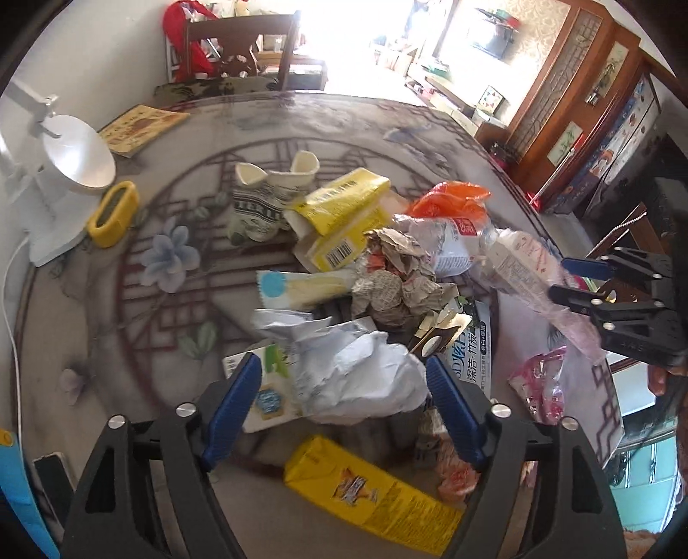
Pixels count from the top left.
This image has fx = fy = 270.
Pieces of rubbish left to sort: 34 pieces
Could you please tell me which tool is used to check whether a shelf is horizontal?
A spirit level

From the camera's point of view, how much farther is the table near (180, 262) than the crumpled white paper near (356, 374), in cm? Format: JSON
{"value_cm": 10.1}

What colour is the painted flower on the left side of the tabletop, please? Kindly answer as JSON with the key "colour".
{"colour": "blue-grey"}

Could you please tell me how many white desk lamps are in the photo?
There is one white desk lamp.

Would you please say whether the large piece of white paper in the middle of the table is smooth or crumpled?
The white paper is crumpled.

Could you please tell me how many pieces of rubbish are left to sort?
There are 34 pieces of rubbish left to sort.

